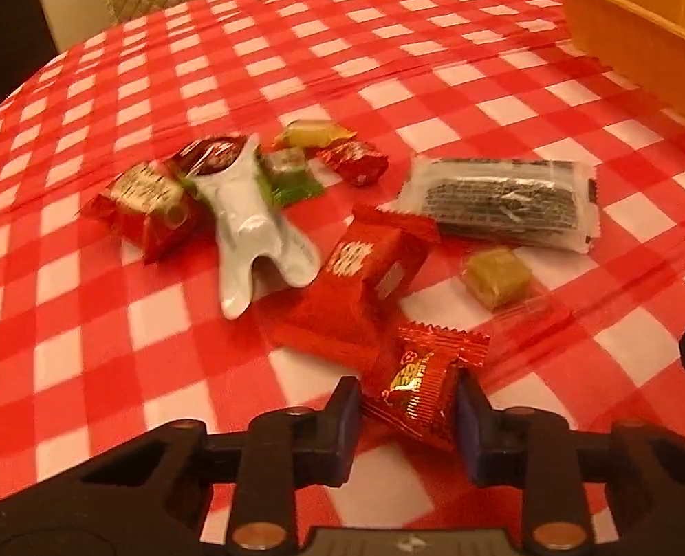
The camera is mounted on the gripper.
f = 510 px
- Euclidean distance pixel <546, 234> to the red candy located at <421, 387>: 94 millimetres.
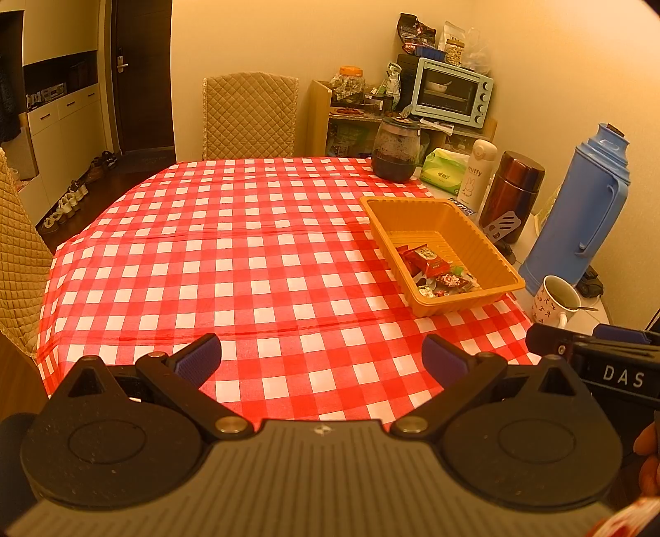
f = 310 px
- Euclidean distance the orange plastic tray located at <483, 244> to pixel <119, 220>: 721 millimetres.
